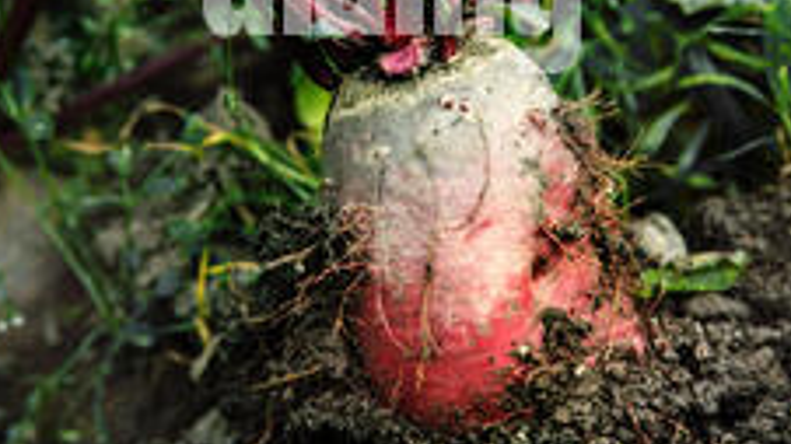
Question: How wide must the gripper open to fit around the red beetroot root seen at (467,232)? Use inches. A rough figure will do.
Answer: Approximately 3 inches

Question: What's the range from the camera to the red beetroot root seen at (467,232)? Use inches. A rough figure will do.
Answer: Approximately 23 inches

